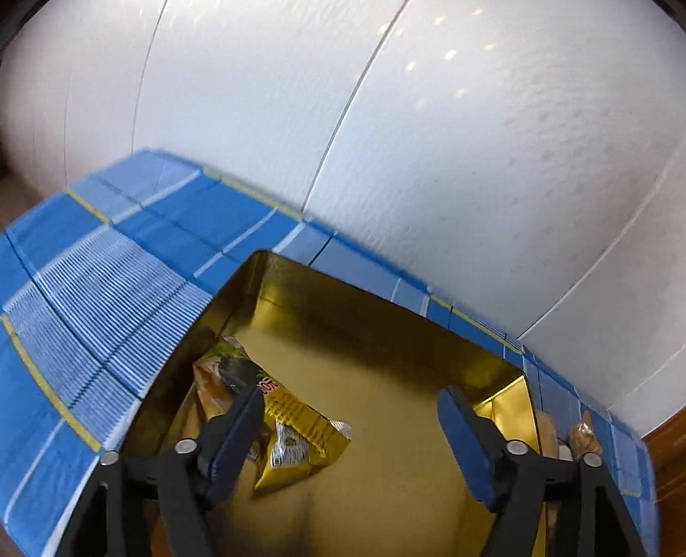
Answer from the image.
The spot at (x=534, y=158) and the spot at (x=442, y=235): how much farther off is the second one?

9.4 centimetres.

Please identify which of the spot at (x=508, y=175) and the spot at (x=425, y=275) is nearest the camera.

The spot at (x=508, y=175).

Estimate how far from the lens the spot at (x=364, y=553) is.

13.1 centimetres.

